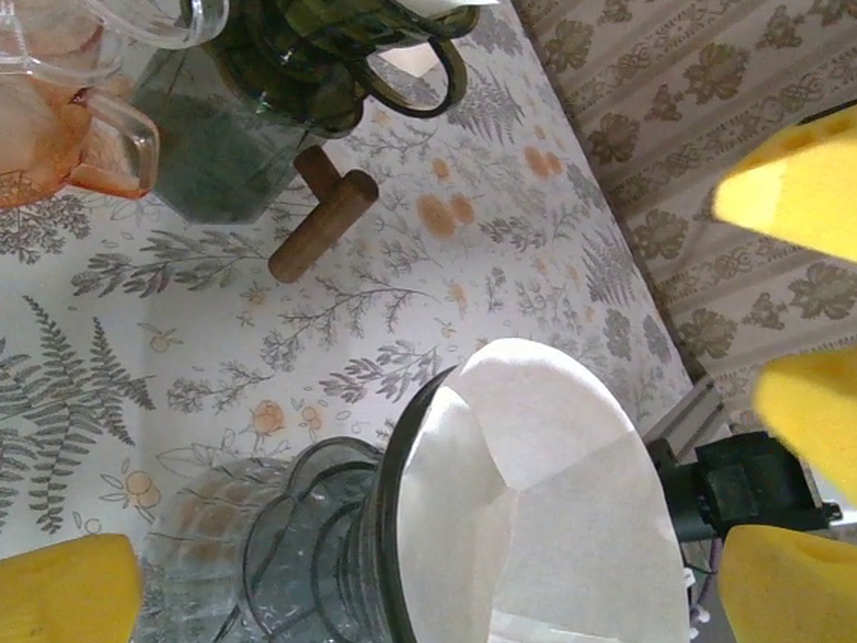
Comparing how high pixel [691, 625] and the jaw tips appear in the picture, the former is lower.
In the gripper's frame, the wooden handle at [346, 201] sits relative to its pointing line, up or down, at 9 millimetres up.
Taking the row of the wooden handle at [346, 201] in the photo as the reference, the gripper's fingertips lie below it.
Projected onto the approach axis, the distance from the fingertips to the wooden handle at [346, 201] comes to 214 millimetres.
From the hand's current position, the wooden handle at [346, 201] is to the left.
